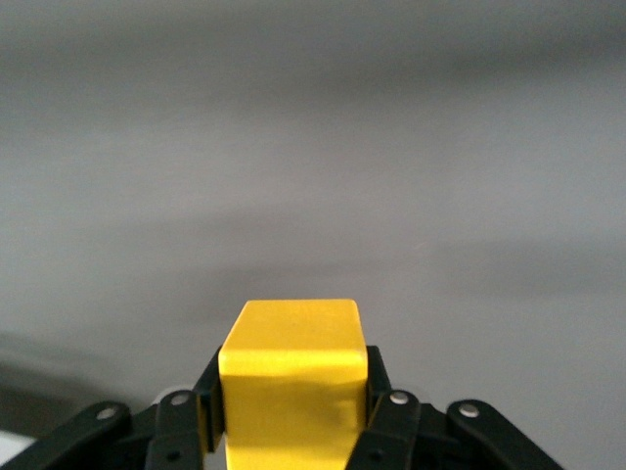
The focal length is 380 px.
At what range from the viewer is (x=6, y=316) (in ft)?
1.475

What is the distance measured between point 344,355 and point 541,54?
0.315 m

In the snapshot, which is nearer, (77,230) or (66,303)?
(77,230)

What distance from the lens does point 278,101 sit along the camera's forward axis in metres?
0.343

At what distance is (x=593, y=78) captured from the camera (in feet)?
1.003

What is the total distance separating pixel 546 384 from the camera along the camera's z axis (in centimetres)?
38.0

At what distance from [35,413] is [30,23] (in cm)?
45.8

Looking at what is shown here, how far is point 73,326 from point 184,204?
0.213 meters

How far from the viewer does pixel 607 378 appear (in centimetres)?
37.0

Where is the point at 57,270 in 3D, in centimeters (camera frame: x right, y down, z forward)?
(-29.1, 3.9, 42.3)

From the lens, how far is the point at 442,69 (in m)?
0.319

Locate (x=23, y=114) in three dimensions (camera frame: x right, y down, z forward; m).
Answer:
(-0.295, -0.124, 0.379)

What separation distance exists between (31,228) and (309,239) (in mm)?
310

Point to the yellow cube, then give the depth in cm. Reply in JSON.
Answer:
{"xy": [292, 378], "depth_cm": 12.4}

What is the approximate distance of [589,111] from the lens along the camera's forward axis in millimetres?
312

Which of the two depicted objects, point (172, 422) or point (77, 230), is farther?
point (77, 230)

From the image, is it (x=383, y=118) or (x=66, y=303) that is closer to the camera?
(x=383, y=118)

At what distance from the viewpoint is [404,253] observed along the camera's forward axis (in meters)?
0.364
